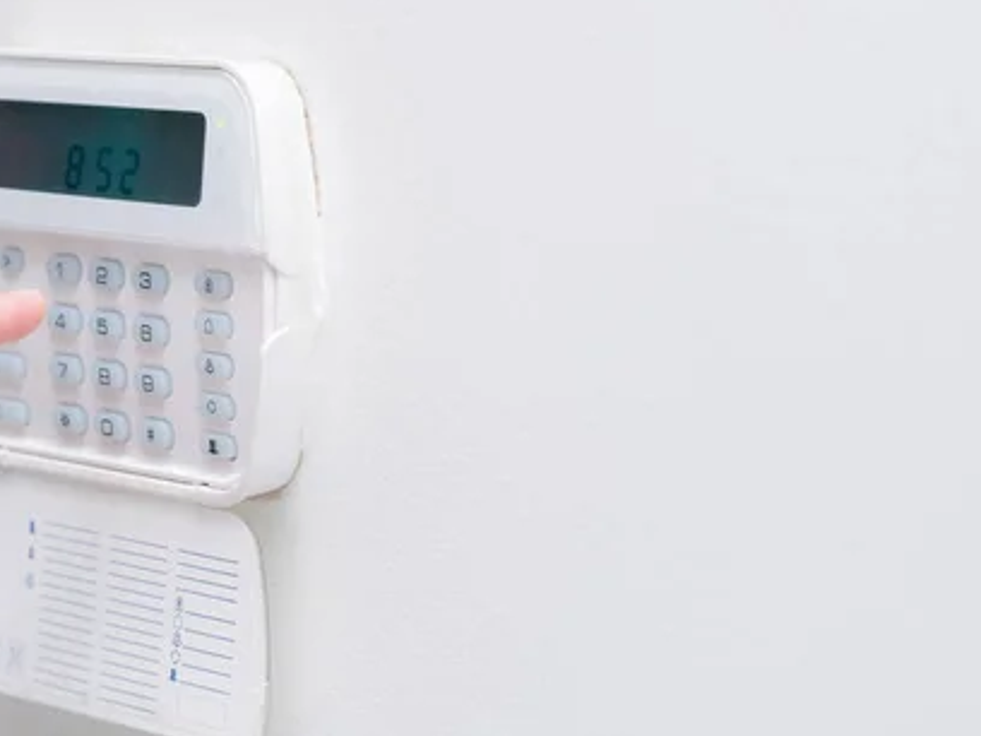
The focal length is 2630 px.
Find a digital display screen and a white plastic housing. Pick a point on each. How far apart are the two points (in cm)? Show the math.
Digital display screen: pixel (94, 150), depth ≈ 79.3 cm
White plastic housing: pixel (143, 234), depth ≈ 78.3 cm
Gap in the image plane ≈ 3.0 cm
Depth gap = 79.3 - 78.3 = 1.0 cm
Straight-line distance = √(gap in the image plane² + depth gap²) = √(3.0² + 1.0²) = 3.2 cm
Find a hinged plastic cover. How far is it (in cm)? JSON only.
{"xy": [106, 607], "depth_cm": 81.6}
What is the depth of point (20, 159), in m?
0.81
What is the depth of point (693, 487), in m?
0.72
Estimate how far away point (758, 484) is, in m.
0.71
